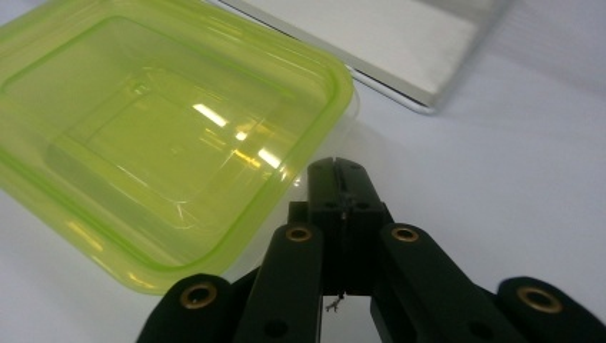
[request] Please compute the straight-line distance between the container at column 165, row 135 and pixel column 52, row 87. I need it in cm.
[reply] 8.3 cm.
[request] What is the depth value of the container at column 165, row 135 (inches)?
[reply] 6.7 in.
